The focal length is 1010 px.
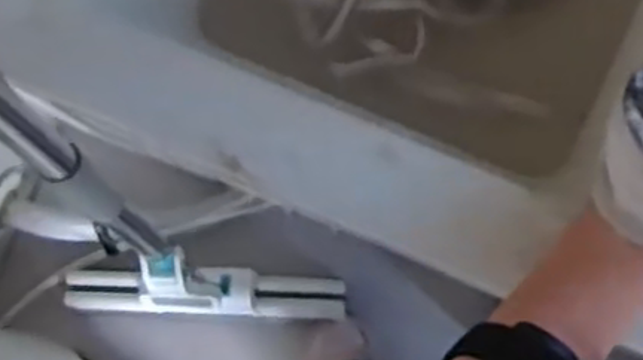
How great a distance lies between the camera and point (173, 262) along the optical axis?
3.476ft

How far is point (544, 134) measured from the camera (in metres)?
0.705

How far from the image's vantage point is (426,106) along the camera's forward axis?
71.4 cm

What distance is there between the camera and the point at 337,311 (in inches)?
54.74

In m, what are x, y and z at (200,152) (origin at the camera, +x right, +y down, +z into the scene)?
(-0.066, -0.014, 0.552)

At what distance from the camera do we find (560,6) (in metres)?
0.730

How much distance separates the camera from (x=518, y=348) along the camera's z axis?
17.90 inches

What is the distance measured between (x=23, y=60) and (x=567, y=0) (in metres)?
0.384

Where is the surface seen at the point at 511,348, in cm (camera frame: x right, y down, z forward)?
(8.6, 7.7, 45.5)

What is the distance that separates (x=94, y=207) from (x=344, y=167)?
33.0cm

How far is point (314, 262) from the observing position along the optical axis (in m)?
1.365

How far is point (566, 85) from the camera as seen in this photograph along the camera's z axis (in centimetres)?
71.9

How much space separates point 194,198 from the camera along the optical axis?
56.34 inches

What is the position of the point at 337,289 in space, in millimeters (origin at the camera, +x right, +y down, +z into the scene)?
(21, 149, 1369)
